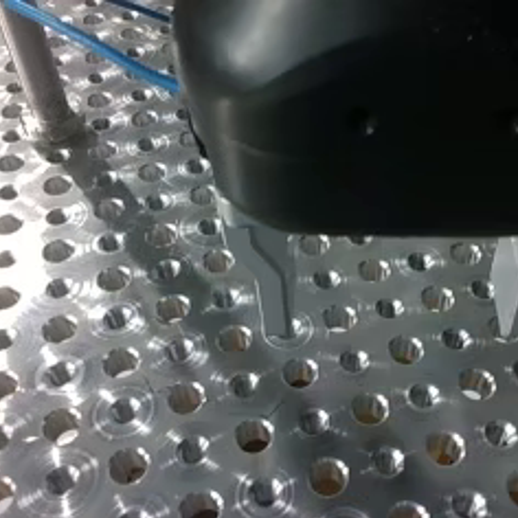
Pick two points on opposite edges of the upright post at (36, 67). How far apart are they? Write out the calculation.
Actual span ≈ 1.1 cm
Endpoints: (17, 75), (52, 62)
Apparent span = √((52 − 17)² + (75 − 62)²) = 37 px
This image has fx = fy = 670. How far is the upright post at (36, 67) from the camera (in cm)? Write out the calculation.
Depth = focal length × actual span ÷ apparent span = 670 × 1.1 ÷ 37 = 19.9 cm
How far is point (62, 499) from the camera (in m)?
0.146
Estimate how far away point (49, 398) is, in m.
0.161
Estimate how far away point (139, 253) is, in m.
0.193
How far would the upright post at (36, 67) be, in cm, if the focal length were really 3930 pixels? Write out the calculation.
Depth = focal length × actual span ÷ apparent span = 3930 × 1.1 ÷ 37 = 116.8 cm
